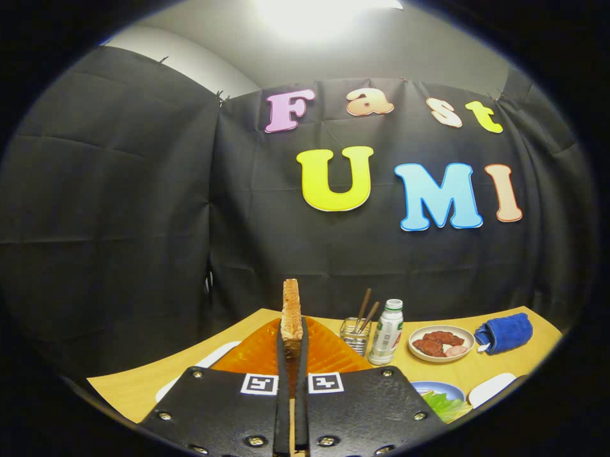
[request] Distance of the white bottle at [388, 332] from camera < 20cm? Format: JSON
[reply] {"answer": false}
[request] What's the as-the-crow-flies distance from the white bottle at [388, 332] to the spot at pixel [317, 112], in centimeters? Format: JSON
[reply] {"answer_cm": 105.7}
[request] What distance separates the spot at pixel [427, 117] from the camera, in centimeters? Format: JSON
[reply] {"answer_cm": 69.1}
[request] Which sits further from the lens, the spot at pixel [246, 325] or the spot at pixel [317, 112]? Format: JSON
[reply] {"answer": "spot at pixel [317, 112]"}
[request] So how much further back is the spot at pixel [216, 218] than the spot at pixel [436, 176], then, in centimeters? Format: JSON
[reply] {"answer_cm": 21.2}
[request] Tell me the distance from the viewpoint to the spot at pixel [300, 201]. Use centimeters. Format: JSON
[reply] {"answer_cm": 82.9}
